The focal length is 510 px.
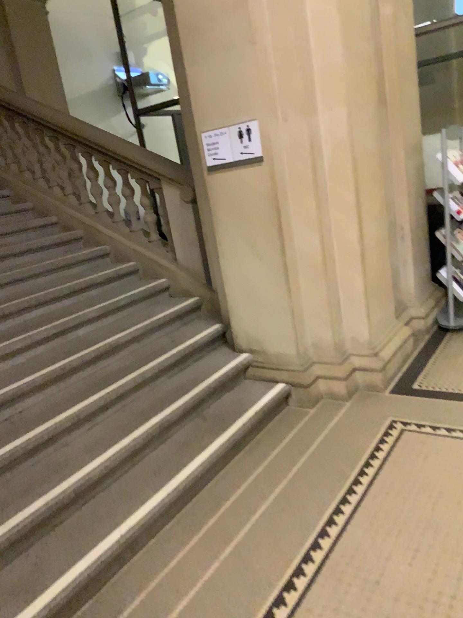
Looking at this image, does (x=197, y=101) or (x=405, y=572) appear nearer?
(x=405, y=572)

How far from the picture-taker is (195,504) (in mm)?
2520

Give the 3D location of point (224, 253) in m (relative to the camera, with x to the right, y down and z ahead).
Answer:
(-0.04, -0.33, 3.48)

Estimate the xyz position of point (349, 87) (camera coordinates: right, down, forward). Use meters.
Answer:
(0.74, -1.34, 3.19)

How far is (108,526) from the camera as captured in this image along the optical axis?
2236 mm

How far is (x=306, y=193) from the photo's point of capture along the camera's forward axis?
3217mm

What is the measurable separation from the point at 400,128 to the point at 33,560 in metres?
3.80

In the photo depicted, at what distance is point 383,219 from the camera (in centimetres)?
380

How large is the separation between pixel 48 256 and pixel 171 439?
2188 millimetres

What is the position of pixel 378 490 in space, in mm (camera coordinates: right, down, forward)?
(701, 887, 2418)

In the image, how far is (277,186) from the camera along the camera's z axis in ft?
10.4

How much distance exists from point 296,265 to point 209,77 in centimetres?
127

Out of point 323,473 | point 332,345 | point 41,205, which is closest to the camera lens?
point 323,473

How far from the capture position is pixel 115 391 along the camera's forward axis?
10.1 feet

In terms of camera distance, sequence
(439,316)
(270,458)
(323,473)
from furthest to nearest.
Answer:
(439,316) > (270,458) > (323,473)

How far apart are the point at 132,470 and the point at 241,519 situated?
2.05 ft

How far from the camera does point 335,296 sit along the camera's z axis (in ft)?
11.1

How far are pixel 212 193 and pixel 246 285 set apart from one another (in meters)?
0.65

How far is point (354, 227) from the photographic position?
3.27 meters

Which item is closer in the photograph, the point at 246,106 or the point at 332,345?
the point at 246,106

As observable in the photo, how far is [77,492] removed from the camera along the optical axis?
7.92 ft

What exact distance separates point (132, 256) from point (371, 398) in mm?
2320

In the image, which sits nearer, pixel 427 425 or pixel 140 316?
pixel 427 425
